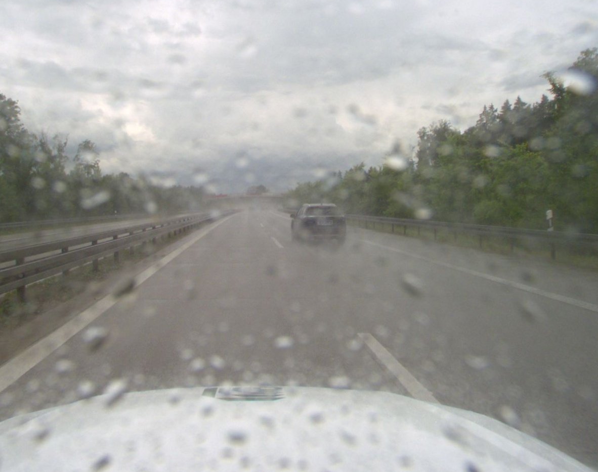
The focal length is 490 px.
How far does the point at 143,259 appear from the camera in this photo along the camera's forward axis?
1403cm

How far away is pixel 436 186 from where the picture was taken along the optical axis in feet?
92.8

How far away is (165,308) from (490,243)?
1444 centimetres

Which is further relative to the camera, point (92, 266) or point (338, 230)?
point (338, 230)

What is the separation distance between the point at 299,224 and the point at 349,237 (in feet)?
5.70

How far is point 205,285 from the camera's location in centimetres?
904

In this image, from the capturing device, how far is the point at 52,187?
153 feet

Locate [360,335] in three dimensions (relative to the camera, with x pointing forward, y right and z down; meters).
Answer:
(5.98, 0.67, 1.13)

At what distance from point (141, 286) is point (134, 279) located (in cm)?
97

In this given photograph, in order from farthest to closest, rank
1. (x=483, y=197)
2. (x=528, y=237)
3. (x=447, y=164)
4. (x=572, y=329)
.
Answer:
(x=447, y=164) > (x=483, y=197) > (x=528, y=237) > (x=572, y=329)

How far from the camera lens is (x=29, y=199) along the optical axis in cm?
4037

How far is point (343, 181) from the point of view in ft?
168

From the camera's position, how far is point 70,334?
5610 millimetres

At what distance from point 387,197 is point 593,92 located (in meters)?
29.7

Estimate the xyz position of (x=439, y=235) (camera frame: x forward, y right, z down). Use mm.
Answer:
(23120, 6107, -80)

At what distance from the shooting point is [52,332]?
18.7ft

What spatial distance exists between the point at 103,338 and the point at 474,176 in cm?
2248

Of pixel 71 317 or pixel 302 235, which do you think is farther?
pixel 302 235

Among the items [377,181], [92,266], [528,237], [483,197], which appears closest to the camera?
[92,266]

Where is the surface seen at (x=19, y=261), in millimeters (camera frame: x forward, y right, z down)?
(6852, -4174, 383)

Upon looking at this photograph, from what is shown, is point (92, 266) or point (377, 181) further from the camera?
point (377, 181)

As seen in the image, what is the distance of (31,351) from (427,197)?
94.0 ft

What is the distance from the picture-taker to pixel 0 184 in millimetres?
35462
